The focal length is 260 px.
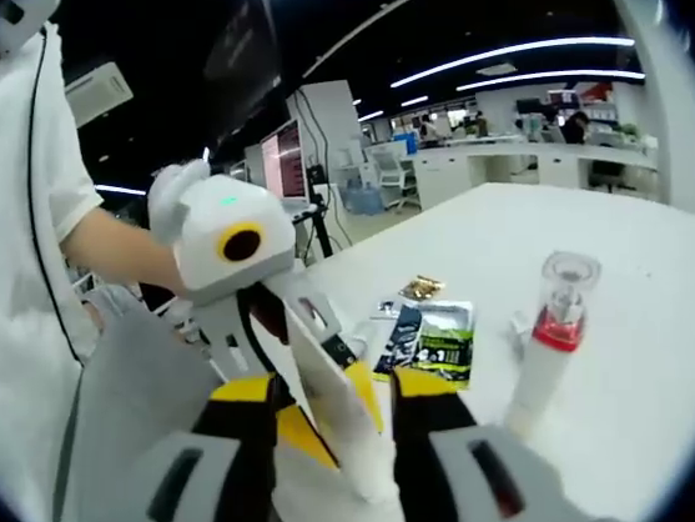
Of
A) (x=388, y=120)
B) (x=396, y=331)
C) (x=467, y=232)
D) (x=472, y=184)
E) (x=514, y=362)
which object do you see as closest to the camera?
(x=514, y=362)

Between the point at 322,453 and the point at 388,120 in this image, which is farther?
the point at 388,120

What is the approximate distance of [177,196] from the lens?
0.122 m

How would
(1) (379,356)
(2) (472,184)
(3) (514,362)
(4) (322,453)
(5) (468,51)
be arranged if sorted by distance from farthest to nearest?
(5) (468,51)
(2) (472,184)
(1) (379,356)
(3) (514,362)
(4) (322,453)

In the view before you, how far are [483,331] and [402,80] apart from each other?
18.172ft

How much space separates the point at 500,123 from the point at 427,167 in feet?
10.243

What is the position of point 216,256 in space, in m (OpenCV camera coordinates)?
(-0.070, -0.002, 0.127)

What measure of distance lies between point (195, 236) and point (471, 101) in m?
5.909

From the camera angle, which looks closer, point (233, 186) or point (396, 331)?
point (233, 186)

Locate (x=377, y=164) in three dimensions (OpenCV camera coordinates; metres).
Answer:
(0.435, -1.370, 3.527)

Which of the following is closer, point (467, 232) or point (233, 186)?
point (233, 186)

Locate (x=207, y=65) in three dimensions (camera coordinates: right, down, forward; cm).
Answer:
(-52.6, -75.5, 68.8)

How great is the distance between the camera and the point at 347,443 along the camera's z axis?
100 mm

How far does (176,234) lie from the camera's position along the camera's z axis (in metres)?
0.128

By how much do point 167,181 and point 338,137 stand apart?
4718mm

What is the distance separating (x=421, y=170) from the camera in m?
2.842

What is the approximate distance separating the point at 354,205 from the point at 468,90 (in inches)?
142.47

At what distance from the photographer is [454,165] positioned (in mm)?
2404

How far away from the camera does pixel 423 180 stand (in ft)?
9.409

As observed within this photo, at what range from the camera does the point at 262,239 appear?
14.0cm

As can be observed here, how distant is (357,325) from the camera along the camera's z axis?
0.393 metres

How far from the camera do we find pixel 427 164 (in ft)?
8.948

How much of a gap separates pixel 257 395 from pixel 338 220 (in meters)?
2.268
